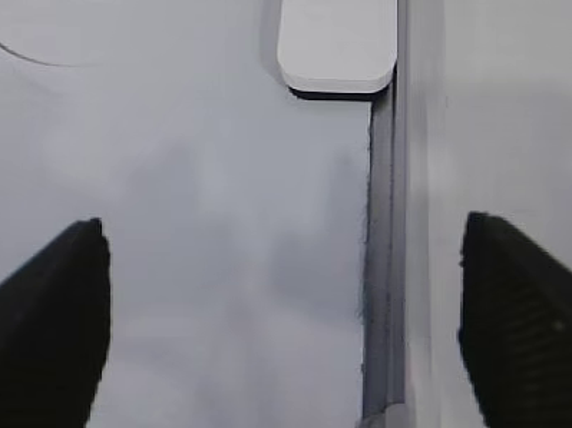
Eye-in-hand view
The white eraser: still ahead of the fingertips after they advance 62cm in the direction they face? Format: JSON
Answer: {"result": false}
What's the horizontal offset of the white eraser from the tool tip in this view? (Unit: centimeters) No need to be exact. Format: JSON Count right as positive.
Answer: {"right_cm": 4}
